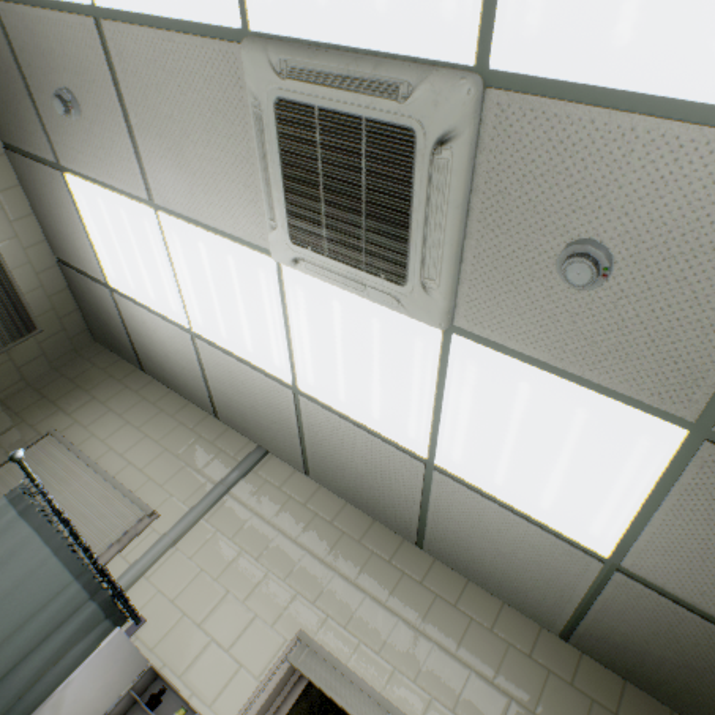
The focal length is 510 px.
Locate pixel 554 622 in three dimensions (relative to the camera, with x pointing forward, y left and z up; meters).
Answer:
(3.04, -1.18, -1.56)

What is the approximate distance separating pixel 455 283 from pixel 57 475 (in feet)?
11.6

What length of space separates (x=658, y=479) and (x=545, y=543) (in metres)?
0.85

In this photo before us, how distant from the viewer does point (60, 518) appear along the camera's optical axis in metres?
2.13

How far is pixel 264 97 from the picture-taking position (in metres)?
1.96

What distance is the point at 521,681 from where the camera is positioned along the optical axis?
297 cm

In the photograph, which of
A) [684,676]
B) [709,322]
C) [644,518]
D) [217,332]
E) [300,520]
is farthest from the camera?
[300,520]

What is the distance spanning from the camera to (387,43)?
161 cm

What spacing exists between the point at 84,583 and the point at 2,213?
3125 millimetres

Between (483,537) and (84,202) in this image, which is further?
(84,202)

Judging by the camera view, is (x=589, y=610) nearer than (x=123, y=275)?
Yes

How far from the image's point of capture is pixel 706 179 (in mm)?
1300

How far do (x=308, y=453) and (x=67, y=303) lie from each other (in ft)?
9.37

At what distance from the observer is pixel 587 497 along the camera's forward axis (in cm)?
227

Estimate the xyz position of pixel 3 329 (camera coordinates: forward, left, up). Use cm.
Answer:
(443, 302, 26)

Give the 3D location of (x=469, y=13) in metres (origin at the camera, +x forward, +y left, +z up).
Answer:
(1.41, -0.33, 1.00)

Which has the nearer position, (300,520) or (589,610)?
(589,610)

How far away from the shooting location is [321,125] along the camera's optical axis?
6.15ft

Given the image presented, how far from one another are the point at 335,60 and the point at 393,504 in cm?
263

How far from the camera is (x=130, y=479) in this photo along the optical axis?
159 inches

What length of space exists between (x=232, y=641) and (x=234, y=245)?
2366 millimetres

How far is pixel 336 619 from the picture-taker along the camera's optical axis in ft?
10.6

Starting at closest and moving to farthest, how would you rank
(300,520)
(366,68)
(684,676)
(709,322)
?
(709,322), (366,68), (684,676), (300,520)
